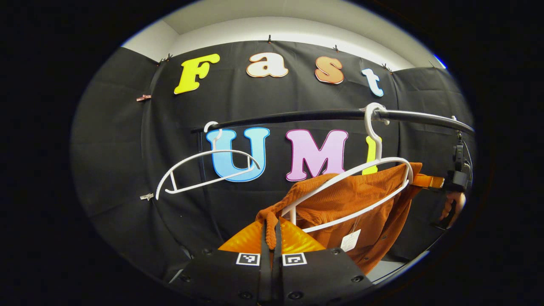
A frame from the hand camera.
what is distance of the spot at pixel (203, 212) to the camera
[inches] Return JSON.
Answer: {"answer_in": 27.9}
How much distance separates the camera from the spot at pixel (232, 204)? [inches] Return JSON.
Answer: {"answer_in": 27.6}
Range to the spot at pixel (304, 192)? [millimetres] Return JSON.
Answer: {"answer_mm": 130}
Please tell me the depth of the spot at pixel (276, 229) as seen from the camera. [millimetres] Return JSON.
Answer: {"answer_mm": 103}
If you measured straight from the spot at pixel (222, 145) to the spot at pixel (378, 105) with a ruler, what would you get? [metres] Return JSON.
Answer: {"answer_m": 0.663}
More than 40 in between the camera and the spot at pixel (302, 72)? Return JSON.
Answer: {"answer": false}
